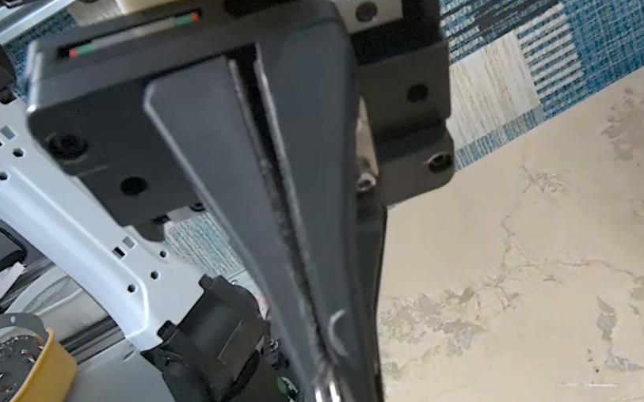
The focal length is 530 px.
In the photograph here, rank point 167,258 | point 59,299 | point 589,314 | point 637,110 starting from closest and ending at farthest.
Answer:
1. point 589,314
2. point 167,258
3. point 637,110
4. point 59,299

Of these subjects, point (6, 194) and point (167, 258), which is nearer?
point (6, 194)

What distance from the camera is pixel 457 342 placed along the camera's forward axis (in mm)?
464

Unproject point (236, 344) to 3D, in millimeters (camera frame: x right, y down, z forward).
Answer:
(-67, 113, 466)

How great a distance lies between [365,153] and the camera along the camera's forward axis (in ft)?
0.48

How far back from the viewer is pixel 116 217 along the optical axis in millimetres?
160

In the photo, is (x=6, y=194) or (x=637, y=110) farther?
(x=637, y=110)

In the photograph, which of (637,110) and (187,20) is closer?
(187,20)

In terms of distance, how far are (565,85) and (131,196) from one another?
0.69 metres

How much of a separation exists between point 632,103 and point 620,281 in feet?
0.88

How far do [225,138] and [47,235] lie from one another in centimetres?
35.3

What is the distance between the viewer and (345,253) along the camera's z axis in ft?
0.34

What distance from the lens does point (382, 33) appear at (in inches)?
5.66

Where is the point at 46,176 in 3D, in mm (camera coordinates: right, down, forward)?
(-191, -16, 423)

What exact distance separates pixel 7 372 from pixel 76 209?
52.8cm

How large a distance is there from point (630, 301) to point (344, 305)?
37.5 centimetres

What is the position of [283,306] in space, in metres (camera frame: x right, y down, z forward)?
(-0.006, 0.019, 0.105)

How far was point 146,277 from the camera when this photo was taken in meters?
0.45

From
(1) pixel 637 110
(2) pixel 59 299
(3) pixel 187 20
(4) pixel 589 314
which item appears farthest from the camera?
(2) pixel 59 299

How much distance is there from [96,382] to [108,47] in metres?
0.77

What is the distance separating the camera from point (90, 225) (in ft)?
1.42

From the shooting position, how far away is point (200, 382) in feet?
1.47

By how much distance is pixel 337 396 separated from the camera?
3.86 inches
